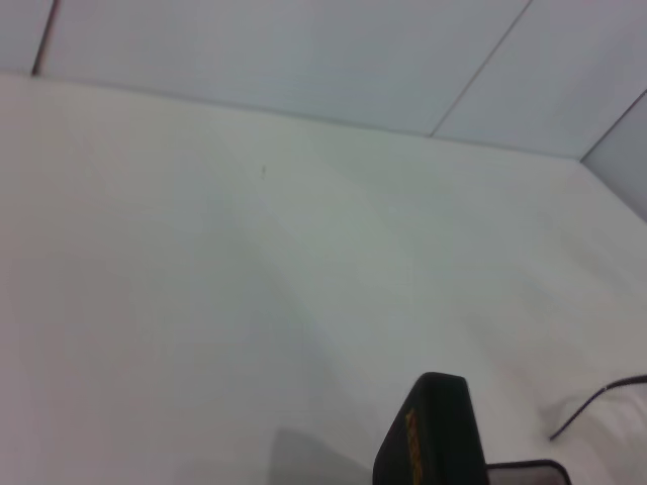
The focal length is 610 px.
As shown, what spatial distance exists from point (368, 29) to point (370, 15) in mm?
13

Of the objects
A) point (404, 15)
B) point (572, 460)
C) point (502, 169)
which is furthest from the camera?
point (502, 169)

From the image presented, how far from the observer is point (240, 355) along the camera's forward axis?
0.306m

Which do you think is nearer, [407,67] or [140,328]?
[140,328]

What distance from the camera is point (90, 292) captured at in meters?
0.292

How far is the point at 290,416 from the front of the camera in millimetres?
292

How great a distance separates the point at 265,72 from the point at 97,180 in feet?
0.577

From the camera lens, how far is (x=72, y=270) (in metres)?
0.296

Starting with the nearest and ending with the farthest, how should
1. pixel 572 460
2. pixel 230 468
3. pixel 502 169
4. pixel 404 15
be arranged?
pixel 230 468 < pixel 572 460 < pixel 404 15 < pixel 502 169

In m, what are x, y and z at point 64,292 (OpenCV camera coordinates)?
(-0.116, 0.022, 0.285)

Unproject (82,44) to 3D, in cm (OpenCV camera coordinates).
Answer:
(-14.5, -12.4, 38.6)

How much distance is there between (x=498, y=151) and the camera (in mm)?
719

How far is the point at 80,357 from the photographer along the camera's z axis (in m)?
0.265

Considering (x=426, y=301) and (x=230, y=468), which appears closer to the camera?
(x=230, y=468)

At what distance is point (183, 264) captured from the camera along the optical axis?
0.334 m

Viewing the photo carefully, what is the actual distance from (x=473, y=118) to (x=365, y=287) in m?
0.322

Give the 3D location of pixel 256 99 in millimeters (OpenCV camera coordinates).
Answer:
(-48, -115, 488)

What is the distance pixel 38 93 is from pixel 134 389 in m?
0.213

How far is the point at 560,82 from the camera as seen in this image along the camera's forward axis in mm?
660

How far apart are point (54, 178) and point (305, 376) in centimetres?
17.2

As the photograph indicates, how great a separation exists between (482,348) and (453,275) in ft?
0.244

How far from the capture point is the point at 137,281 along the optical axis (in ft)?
1.016

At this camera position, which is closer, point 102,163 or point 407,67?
point 102,163
